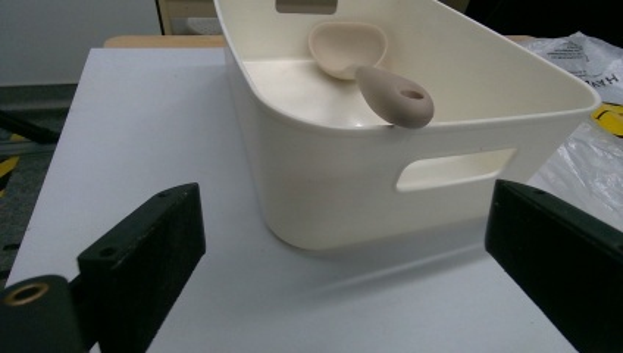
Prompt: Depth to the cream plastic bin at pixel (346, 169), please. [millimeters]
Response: The depth is 140 millimeters.

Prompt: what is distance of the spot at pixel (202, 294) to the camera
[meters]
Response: 0.17 meters from the camera.

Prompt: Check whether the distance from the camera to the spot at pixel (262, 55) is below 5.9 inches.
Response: Nope

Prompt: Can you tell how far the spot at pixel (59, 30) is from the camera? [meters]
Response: Roughly 1.13 meters.

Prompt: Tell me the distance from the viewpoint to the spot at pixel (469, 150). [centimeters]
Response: Estimated at 15 centimeters.

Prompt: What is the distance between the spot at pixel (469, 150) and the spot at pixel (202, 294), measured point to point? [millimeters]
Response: The distance is about 155 millimeters.

